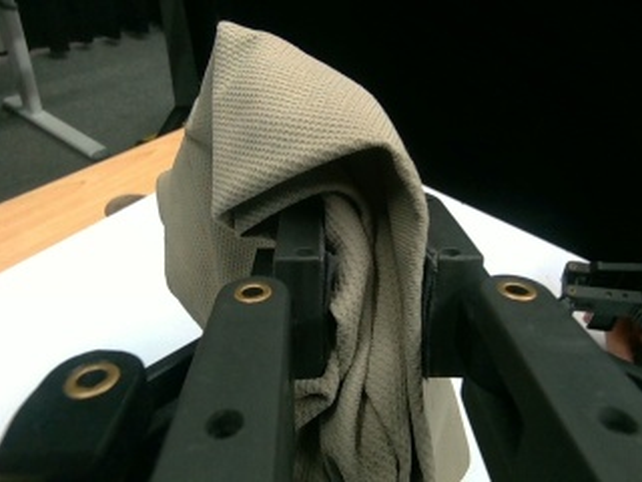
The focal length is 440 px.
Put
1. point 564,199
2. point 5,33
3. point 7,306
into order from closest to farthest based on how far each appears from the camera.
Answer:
point 7,306, point 564,199, point 5,33

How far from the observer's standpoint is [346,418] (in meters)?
0.090

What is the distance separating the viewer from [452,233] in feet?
0.299

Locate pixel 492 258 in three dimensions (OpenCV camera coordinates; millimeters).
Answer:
(180, 18, 454)

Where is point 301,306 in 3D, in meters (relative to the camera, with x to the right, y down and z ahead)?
(-0.004, 0.012, 0.084)

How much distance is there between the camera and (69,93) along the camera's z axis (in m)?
1.863

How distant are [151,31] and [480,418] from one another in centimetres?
293.3

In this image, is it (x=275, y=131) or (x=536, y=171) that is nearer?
(x=275, y=131)

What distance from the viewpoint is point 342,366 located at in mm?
91

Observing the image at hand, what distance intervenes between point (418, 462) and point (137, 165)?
47.5cm

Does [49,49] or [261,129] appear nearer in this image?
[261,129]

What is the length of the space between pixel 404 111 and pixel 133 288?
660 millimetres

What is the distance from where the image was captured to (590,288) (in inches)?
12.45

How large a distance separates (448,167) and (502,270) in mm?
429

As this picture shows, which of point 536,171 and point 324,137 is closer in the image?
point 324,137

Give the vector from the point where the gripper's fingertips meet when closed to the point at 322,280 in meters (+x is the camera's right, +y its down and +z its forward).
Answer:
(-0.011, 0.005, -0.028)

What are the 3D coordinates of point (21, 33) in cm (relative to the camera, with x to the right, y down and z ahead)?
(-102.0, -70.7, 148.5)

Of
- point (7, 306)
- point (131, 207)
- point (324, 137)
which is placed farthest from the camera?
point (131, 207)

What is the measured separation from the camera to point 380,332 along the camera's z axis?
3.66 inches

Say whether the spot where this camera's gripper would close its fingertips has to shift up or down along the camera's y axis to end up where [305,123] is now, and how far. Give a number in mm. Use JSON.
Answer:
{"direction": "up", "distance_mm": 26}

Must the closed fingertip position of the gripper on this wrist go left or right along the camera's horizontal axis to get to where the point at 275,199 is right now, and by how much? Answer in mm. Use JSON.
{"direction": "left", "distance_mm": 22}

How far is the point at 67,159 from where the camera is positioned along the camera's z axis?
1.527 metres

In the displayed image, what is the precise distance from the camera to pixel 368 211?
0.098 metres

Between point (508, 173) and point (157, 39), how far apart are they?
8.071ft

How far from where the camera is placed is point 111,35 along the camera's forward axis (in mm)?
2302

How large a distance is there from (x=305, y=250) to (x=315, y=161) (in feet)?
0.058

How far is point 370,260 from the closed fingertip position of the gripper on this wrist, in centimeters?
1.6
